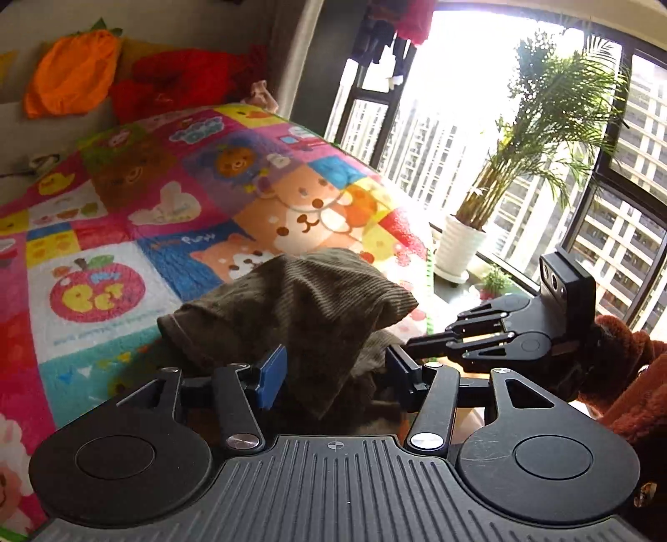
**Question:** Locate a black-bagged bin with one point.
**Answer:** no black-bagged bin visible

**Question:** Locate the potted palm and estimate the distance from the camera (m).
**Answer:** [463, 246], 1.93 metres

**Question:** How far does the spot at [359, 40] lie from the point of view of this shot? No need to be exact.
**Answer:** approx. 1.93 metres

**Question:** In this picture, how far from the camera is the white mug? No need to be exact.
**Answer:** no white mug in view

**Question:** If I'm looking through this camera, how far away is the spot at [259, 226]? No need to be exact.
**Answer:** approx. 0.55 metres

